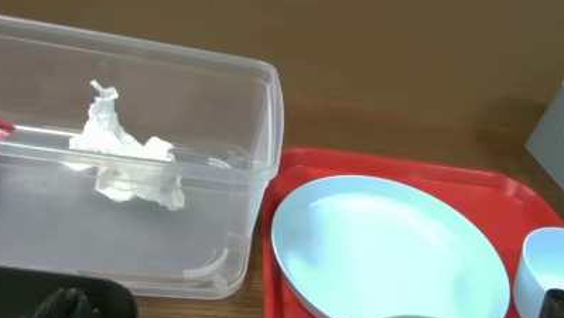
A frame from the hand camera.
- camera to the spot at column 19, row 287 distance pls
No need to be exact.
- Approximately 257 millimeters.
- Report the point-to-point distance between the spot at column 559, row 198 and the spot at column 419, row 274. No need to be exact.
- ~263 millimeters
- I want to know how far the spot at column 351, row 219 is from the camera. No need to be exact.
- 401 millimeters.
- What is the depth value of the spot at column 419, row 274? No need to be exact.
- 356 millimeters, roughly.
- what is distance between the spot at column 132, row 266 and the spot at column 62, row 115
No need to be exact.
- That's roughly 182 millimeters.
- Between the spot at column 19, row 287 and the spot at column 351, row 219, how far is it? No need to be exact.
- They're about 248 millimeters apart.
